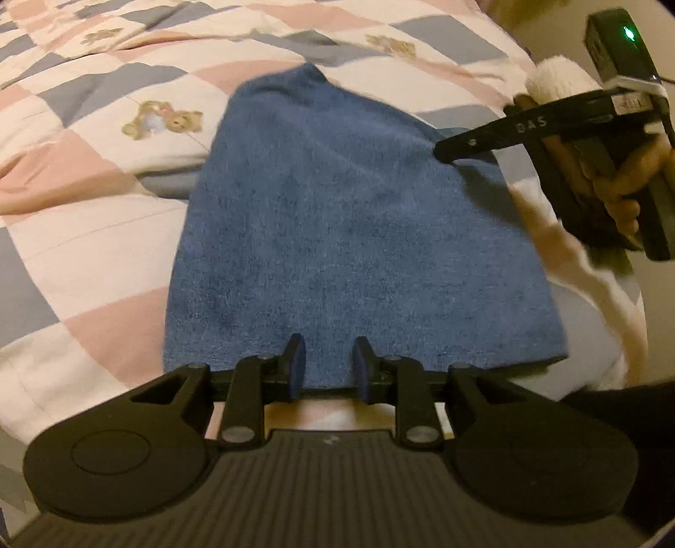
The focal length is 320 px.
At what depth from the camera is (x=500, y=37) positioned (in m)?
0.433

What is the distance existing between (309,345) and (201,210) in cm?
10.1

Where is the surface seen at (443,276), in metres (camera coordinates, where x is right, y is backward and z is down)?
(0.066, -0.180, 0.006)

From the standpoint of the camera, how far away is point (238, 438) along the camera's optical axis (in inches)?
2.35

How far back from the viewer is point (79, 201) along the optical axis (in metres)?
0.179

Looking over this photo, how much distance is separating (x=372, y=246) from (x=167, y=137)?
0.183 metres

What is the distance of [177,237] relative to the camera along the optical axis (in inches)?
7.29

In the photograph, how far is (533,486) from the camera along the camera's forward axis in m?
0.038

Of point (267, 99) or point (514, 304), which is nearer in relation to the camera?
point (514, 304)

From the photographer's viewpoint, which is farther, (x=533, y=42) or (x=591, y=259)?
(x=533, y=42)

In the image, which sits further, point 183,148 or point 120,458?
point 183,148

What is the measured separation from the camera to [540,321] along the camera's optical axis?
168 millimetres

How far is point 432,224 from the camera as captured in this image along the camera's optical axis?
19.6 centimetres

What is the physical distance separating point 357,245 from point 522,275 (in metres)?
0.117

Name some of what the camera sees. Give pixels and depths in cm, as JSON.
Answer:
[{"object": "fluffy cream cuff", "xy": [553, 76], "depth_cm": 29.5}, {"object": "blue terry cloth", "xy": [359, 219], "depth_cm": 19.0}, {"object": "patchwork quilt", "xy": [85, 261], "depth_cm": 15.8}]

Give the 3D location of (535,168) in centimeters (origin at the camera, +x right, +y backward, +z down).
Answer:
(26.6, -33.4, -12.9)

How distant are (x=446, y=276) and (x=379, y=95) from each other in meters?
0.233

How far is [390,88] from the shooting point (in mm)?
316
